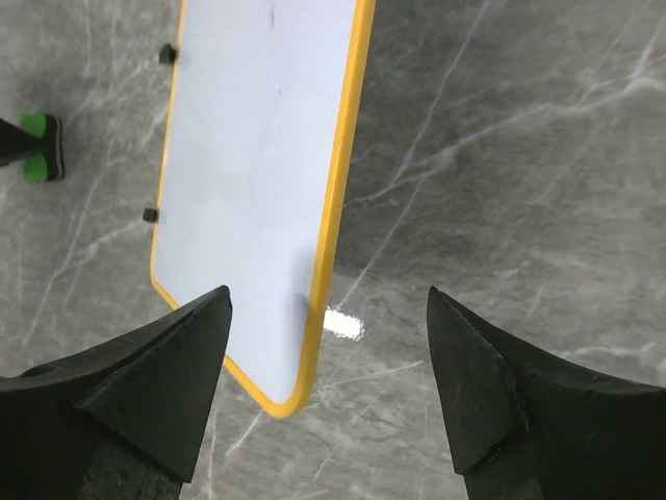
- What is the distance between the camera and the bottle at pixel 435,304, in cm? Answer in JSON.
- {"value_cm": null}
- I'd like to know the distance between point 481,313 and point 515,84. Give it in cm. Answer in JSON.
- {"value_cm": 17.6}
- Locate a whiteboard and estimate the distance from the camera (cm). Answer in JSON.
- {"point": [250, 157], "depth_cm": 22.0}
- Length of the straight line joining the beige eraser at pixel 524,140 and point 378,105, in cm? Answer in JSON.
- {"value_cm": null}
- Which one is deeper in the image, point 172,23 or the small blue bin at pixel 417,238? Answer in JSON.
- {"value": null}
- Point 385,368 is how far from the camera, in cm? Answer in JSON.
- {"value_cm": 35.0}
